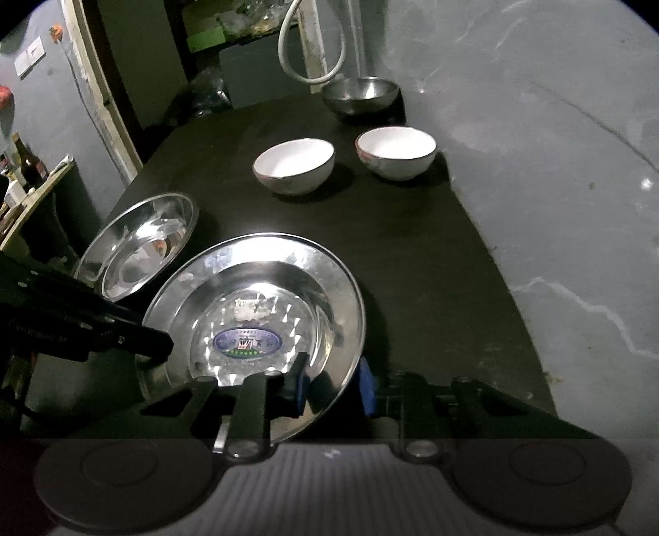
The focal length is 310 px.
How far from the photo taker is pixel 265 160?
1.046 feet

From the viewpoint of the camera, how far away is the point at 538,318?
17.8 centimetres

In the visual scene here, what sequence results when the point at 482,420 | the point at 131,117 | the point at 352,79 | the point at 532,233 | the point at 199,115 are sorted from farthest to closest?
the point at 199,115
the point at 131,117
the point at 352,79
the point at 532,233
the point at 482,420

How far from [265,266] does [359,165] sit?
0.673 feet

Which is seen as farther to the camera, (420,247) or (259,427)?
(420,247)

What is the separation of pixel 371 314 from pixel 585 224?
15.2 cm

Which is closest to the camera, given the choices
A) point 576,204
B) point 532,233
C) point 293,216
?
point 576,204

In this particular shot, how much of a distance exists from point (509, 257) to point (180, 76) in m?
2.243

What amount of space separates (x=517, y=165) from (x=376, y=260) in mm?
134

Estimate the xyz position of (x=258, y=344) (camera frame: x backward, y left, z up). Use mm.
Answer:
(-186, 48, -36)

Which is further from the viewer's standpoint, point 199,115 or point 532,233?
point 199,115

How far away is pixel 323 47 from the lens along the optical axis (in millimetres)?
677

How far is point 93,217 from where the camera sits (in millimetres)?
983

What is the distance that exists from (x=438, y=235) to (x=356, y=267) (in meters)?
0.080

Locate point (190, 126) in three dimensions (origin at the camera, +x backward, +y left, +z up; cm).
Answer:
(-58.7, 33.8, 37.8)

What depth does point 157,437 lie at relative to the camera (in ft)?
0.174

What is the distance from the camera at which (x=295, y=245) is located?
0.202 metres

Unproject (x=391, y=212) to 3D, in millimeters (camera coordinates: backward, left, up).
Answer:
(-282, -54, 72)

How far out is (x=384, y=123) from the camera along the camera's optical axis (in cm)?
42.2

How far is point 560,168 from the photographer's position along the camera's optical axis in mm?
129

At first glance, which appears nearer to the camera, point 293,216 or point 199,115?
point 293,216

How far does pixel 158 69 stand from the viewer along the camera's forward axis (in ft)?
4.454

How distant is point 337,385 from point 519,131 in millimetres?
197
